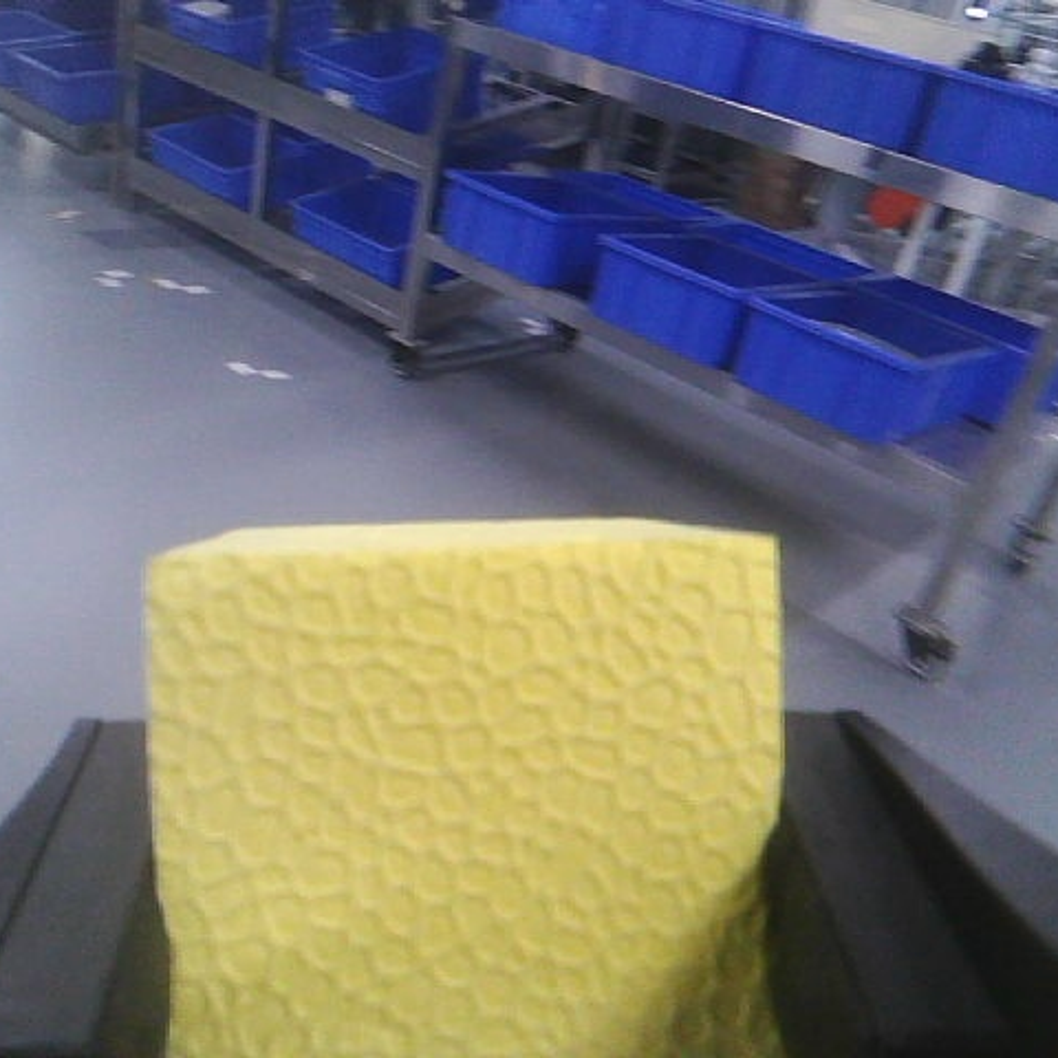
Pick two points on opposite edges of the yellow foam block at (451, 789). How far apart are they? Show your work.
True size ≈ 5.3 cm
Opposite edges: (150, 789), (779, 789)
Size in the image = 779 − 150 = 629 px
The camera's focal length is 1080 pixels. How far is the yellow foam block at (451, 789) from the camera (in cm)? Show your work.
Distance = focal length × true size / size in the image = 1080 × 5.3 / 629 = 9.1 cm
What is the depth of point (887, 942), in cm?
8.2
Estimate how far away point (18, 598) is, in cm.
175.3
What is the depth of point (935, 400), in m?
2.063
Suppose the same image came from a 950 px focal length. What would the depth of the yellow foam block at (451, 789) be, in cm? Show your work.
Distance = focal length × true size / size in the image = 950 × 5.3 / 629 = 8.0 cm
